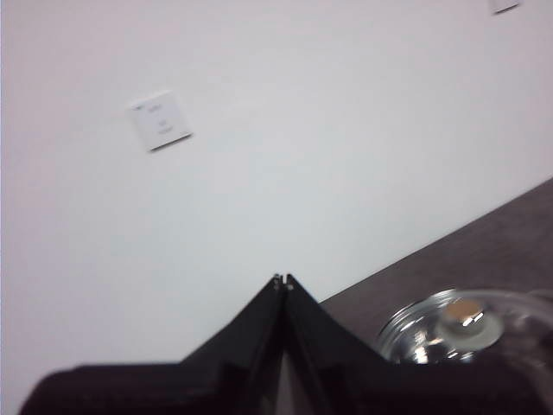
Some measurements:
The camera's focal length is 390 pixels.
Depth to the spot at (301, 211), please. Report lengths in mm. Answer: 877mm
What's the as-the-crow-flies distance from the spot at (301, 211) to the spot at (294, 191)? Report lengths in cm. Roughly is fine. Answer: 5cm
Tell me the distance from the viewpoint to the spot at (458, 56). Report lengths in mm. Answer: 911mm
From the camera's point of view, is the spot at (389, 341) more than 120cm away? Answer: nope
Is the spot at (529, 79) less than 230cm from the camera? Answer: yep
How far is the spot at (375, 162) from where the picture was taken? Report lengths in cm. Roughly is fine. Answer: 90cm
